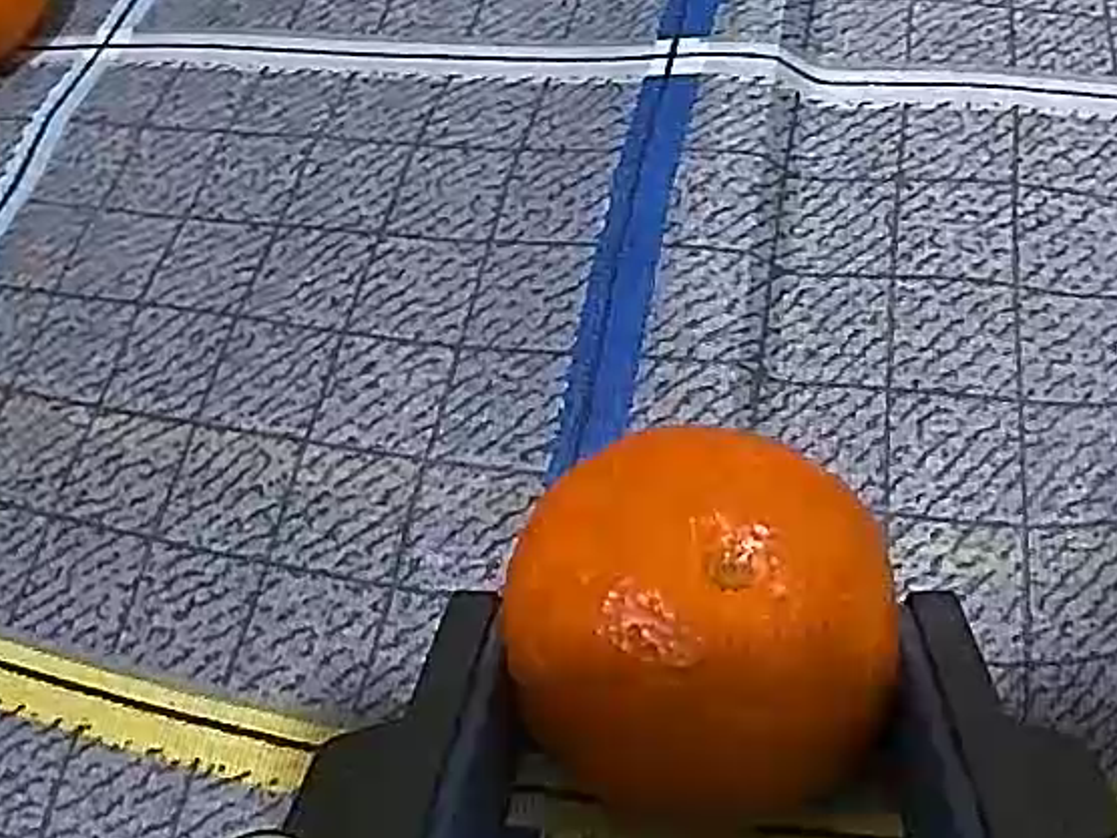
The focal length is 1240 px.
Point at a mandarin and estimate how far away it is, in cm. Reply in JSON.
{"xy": [702, 619], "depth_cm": 10.1}
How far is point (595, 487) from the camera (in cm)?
11.0
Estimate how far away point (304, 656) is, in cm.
13.0
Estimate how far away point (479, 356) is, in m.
0.15
